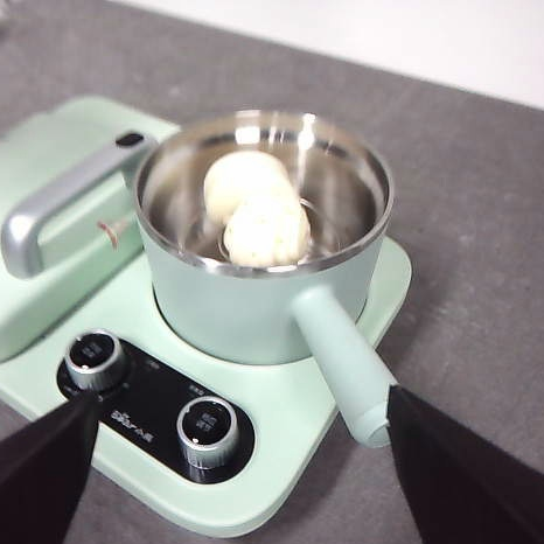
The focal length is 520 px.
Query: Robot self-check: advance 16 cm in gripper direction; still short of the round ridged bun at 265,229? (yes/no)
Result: yes
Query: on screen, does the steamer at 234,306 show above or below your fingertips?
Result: above
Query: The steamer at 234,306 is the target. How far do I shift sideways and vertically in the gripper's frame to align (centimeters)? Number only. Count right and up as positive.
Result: -0.5, -4.8
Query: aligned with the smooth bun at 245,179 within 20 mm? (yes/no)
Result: yes
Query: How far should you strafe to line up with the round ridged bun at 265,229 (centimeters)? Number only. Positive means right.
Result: +1.3
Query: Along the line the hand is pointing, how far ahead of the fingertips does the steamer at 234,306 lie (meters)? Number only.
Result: 0.163
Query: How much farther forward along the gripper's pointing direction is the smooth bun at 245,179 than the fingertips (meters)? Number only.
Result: 0.245
